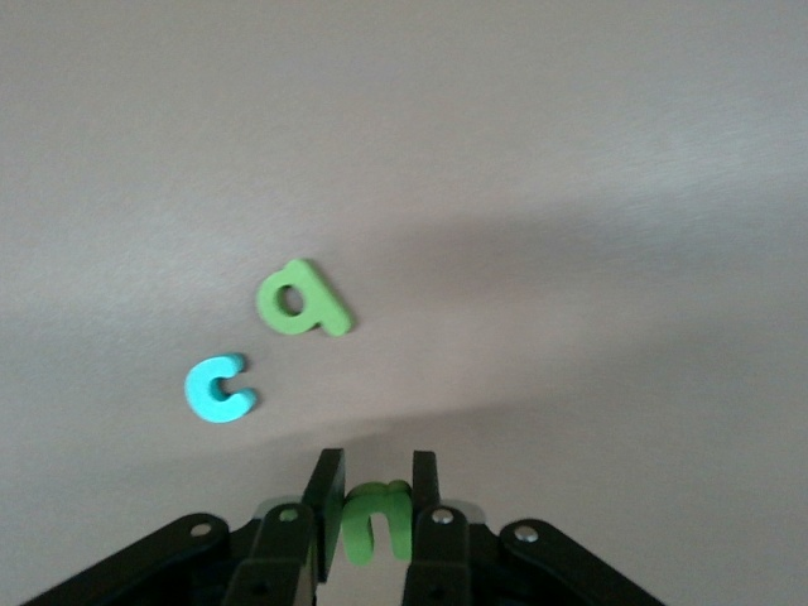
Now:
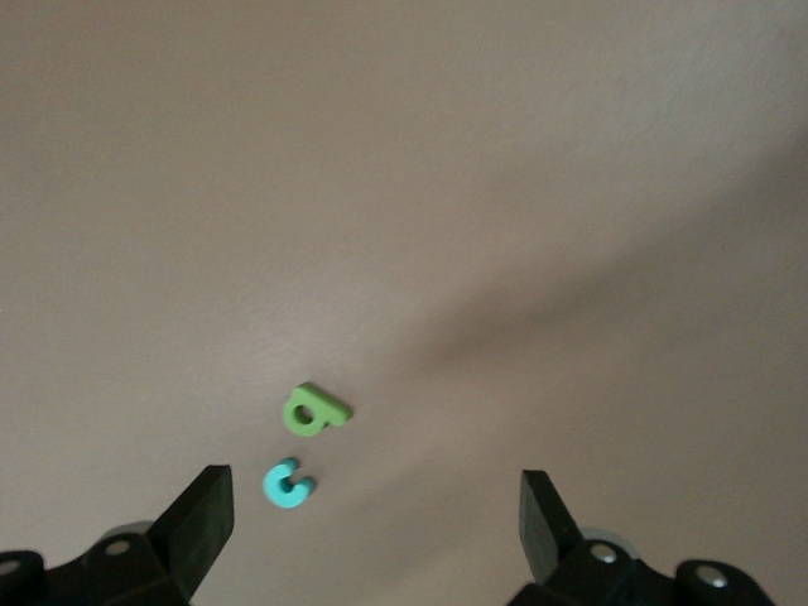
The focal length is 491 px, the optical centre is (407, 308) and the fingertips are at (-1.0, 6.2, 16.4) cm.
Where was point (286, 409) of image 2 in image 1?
[269, 283]
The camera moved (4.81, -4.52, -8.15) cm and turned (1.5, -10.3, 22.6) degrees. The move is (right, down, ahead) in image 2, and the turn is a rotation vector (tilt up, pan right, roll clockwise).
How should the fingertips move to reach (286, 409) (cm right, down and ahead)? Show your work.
Match in image 1: (269, 283)
Lens distortion: small
Corrected for the turn = (269, 283) rotated by (-1.5, 10.3, -22.6) degrees = (362, 332)
Disparity in y = 332 - 409 = -77 px
Pixels from centre = 332 - 308 = 24 px
Depth = (focal length * move down - pixels from centre * move ahead) / disparity = (491 * (-4.52) - 24 * (-8.15)) / (-77) = (-2219.32 - (-195.6)) / (-77) = -2023.72 / (-77) = 26.3 cm
Right of the camera = (x - centre x) * depth / focal length = (286 - 407) * 26.3 / 491 = -6.5 cm
Down from the camera = (y - centre y) * depth / focal length = (409 - 308) * 26.3 / 491 = 5.4 cm
From the fingertips = (right, down, depth) - fingertips = (-6.5, 5.4, 26.3) - (-1.0, 6.2, 16.4) = (-5.5, -0.8, 9.9) cm
Would the fingertips close on that exact spot? no
